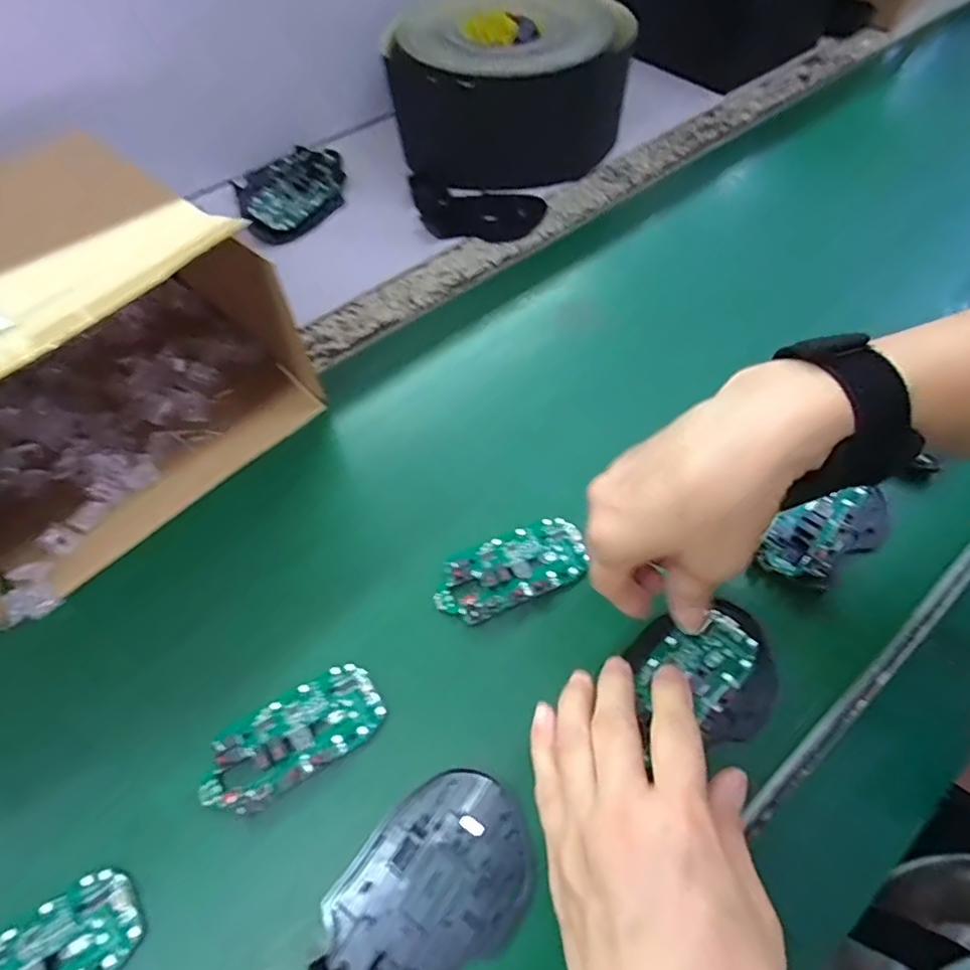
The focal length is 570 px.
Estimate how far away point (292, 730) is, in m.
0.302
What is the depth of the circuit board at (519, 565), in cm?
35.5
